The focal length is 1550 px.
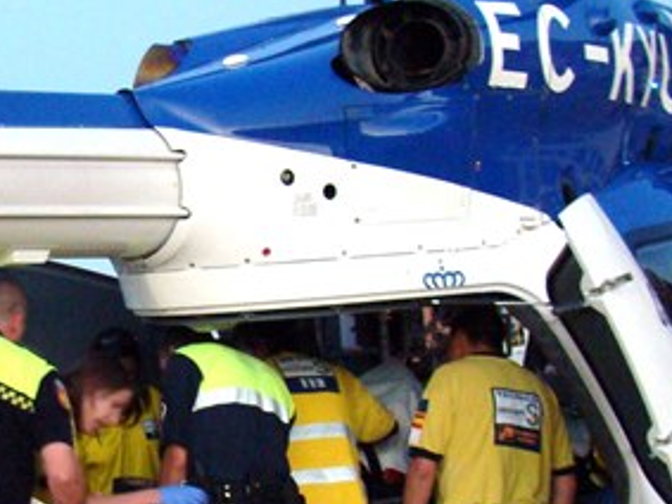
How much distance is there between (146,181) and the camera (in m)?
5.13

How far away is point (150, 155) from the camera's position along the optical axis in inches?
203

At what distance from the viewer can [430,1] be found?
5.49m

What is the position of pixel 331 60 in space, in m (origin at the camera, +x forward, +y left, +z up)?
(5.54, 0.02, 0.68)

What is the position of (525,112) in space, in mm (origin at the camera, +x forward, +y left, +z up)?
(5631, -670, 492)

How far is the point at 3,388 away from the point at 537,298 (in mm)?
1817

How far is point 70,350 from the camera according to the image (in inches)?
254

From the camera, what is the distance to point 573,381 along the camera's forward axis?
5.34 metres

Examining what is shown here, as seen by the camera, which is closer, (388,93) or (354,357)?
(388,93)

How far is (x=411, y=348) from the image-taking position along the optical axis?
7.10m

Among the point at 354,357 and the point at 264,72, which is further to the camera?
the point at 354,357

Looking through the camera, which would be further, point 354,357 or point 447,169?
point 354,357

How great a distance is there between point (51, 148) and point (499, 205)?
5.10 feet

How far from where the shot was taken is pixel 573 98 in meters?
5.79

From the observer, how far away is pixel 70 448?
15.3ft

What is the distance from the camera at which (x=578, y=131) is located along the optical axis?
19.1ft

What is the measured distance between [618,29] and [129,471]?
8.23 feet

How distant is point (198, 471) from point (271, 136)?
3.83 ft

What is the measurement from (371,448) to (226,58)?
1773 mm

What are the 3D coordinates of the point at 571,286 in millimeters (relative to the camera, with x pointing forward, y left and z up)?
(5262, -778, -117)

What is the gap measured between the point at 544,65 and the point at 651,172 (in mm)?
723
